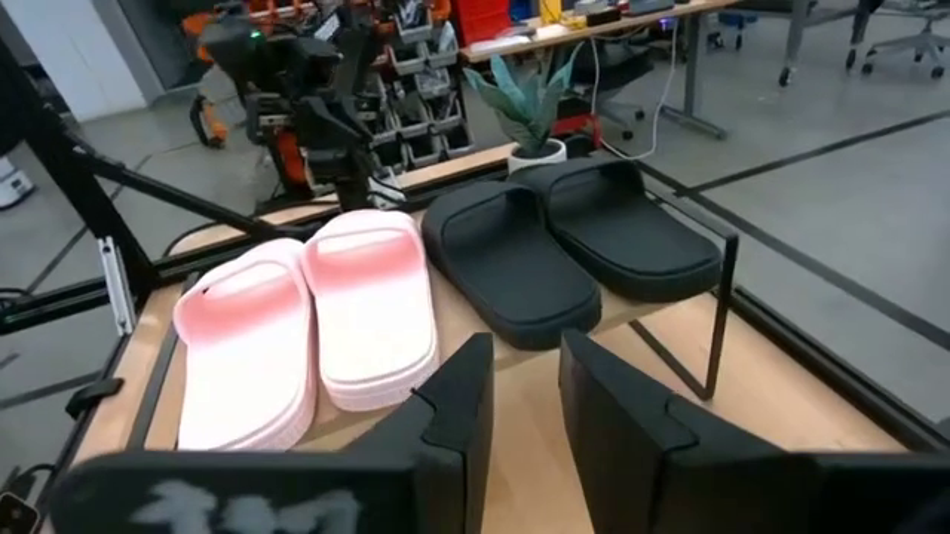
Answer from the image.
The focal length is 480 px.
Trimming the picture from its left side, which would disappear sooner: the pink slide at <364, 252> or the black slide at <529, 289>?
(A) the black slide
(B) the pink slide
B

If the pink slide at <364, 252> were spun around to face directly toward the black slide at <529, 289>, which side of the picture would it be facing, right or left?
(A) right
(B) left
A

